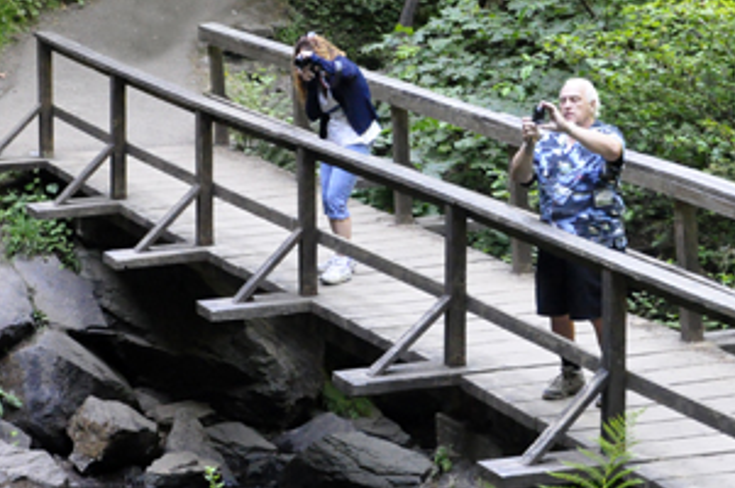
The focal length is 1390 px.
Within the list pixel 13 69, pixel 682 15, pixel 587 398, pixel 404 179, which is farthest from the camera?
pixel 13 69

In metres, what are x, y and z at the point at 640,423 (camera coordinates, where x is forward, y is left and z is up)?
(6.15, -1.20, -0.78)

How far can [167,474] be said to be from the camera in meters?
9.13

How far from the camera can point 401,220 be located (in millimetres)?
9411

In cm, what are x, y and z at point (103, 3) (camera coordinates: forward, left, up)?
(1627, 311, 283)

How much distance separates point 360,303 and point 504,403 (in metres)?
1.62

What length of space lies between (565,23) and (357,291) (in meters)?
3.56

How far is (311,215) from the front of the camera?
7805 mm

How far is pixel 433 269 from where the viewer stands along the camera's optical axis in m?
8.28

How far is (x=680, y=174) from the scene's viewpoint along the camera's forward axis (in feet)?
22.5

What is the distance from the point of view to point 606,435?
5.72 m

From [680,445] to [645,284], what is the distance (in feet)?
2.83

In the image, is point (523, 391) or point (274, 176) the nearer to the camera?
point (523, 391)

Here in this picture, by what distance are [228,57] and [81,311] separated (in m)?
7.31

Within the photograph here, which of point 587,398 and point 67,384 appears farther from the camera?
point 67,384

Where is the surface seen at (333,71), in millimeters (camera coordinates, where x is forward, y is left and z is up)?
(8014, 198, 995)

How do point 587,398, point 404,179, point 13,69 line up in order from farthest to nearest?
point 13,69
point 404,179
point 587,398

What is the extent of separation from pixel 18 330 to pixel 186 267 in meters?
1.25

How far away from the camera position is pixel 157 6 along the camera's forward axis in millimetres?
16477

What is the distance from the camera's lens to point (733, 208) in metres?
6.48

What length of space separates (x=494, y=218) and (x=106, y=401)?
410 cm

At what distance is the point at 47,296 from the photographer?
984cm

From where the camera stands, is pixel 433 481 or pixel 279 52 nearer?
pixel 433 481
